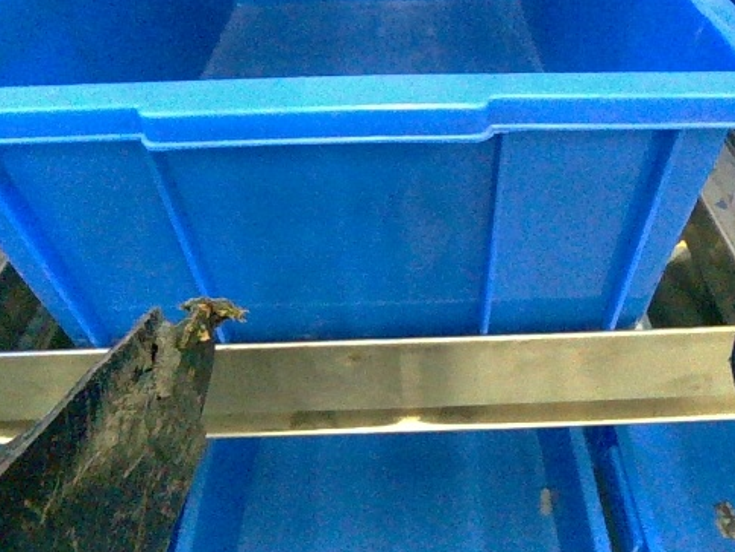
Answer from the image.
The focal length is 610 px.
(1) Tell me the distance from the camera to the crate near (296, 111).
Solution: approx. 0.203 m
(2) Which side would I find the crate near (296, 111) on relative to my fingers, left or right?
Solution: left
